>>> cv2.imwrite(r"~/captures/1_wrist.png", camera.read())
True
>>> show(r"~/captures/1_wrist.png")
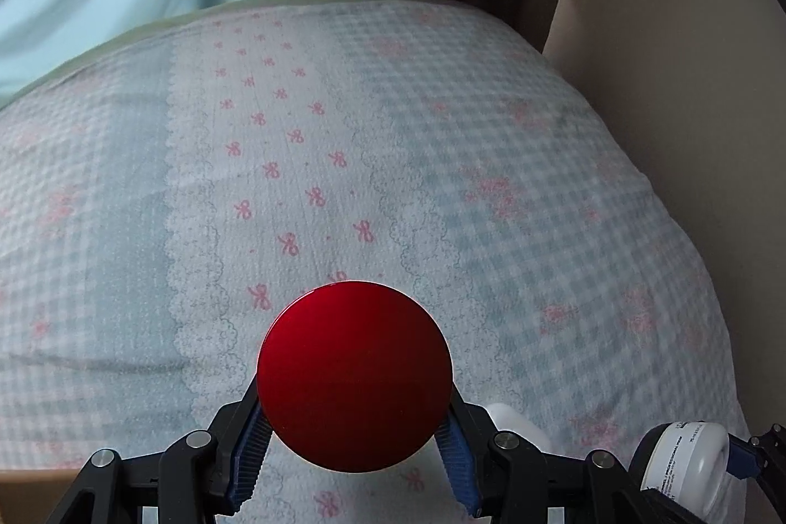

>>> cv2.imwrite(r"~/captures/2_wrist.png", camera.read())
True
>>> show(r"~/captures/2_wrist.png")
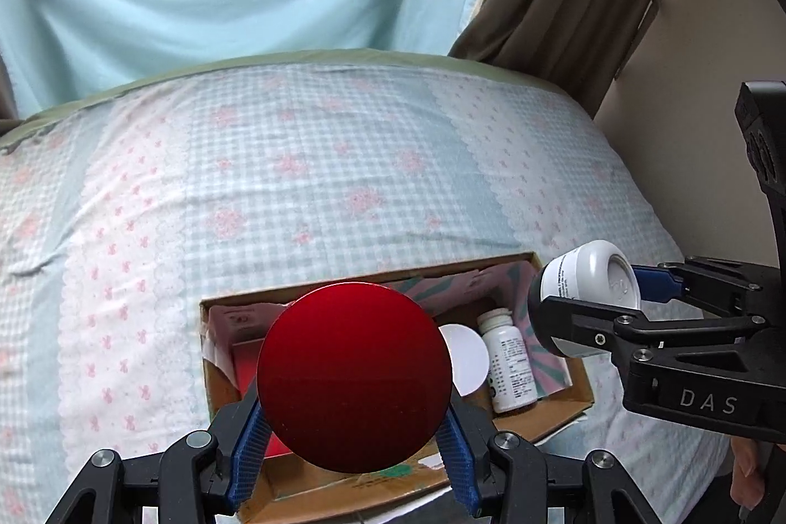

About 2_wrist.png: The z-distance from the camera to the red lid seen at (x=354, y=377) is 0.09 m.
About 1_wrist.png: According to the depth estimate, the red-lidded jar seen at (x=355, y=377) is 0.09 m from the camera.
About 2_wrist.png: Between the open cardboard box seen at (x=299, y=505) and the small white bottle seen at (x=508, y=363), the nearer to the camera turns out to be the open cardboard box.
